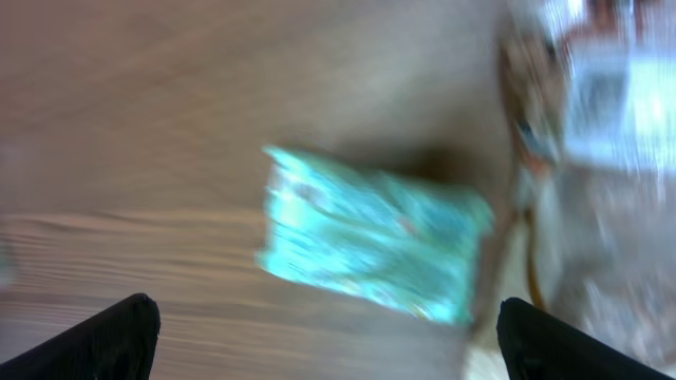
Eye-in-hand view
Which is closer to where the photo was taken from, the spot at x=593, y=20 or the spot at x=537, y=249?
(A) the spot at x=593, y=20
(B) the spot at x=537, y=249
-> (A) the spot at x=593, y=20
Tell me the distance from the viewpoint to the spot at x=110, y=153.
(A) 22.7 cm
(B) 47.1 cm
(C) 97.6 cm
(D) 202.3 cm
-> (A) 22.7 cm
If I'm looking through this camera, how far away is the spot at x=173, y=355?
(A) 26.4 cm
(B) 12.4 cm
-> (A) 26.4 cm
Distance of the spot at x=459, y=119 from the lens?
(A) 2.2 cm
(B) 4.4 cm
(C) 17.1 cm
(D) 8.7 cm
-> (C) 17.1 cm
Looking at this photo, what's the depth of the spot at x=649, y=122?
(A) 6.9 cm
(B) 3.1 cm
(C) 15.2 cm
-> (C) 15.2 cm
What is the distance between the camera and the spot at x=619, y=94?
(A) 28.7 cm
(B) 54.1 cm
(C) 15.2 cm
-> (C) 15.2 cm
